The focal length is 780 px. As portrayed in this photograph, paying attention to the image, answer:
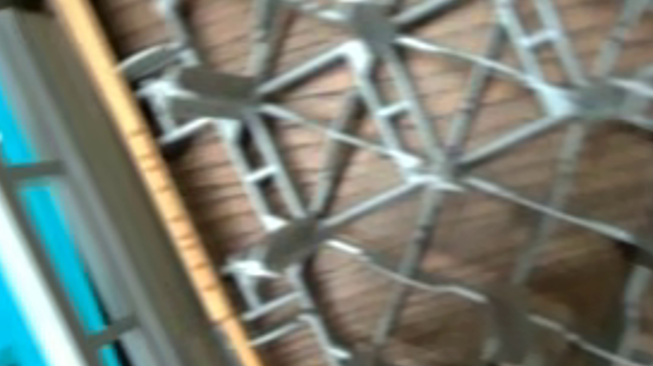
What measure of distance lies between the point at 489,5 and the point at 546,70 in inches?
1.16

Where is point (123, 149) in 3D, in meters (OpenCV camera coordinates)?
(-0.073, -0.012, 0.280)

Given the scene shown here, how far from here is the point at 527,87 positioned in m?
0.268

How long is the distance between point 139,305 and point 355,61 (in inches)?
4.30

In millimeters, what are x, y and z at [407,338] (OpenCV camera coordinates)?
(30, 58, 288)

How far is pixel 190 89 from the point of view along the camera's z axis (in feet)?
0.687

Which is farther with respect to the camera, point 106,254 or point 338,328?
point 338,328

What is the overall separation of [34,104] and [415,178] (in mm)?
128

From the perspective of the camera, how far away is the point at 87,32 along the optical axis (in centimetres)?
27.2

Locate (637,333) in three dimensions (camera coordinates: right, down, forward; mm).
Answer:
(111, 54, 275)

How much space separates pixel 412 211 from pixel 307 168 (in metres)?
0.042

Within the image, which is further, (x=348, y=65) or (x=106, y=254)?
(x=348, y=65)

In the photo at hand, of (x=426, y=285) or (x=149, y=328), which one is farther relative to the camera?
(x=426, y=285)

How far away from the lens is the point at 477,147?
275 millimetres

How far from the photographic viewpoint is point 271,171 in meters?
0.280

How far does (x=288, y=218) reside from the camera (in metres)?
0.285

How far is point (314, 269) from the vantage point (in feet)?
0.954

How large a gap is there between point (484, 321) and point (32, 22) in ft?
0.617

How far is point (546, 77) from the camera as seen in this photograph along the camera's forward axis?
0.879 ft

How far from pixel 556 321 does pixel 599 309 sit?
17mm

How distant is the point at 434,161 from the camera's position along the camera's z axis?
10.75 inches
